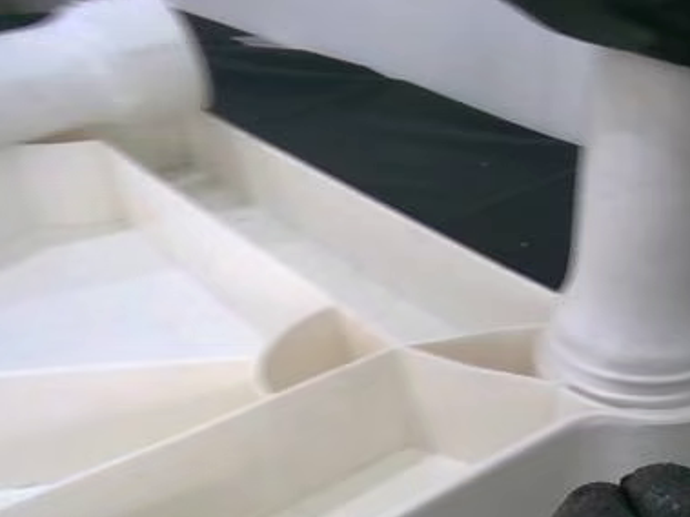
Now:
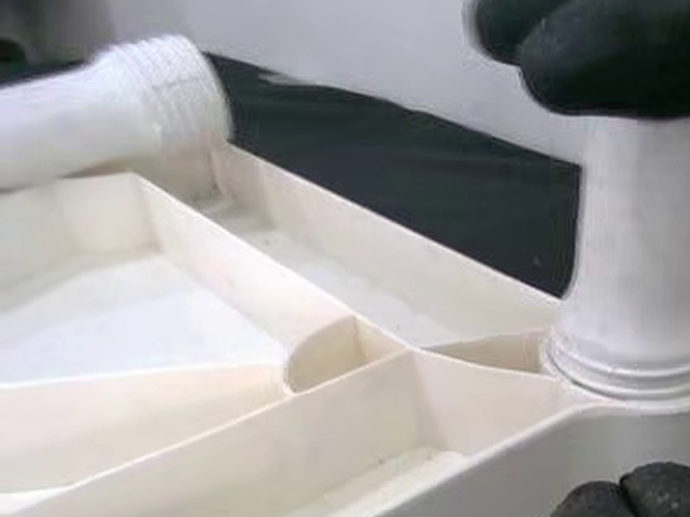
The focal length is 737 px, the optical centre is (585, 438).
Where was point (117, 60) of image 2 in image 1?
[86, 21]
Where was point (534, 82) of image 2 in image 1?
moved
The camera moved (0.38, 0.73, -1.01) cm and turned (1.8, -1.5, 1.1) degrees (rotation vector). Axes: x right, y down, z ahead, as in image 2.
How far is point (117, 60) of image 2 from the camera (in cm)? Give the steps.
Match in image 1: (86, 21)
Lens distortion: too large to triangulate
Depth by eye ≈ 29.6 cm
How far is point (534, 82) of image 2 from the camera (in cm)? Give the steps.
Match in image 1: it moved, so can't triangulate
Depth by eye ≈ 12.7 cm
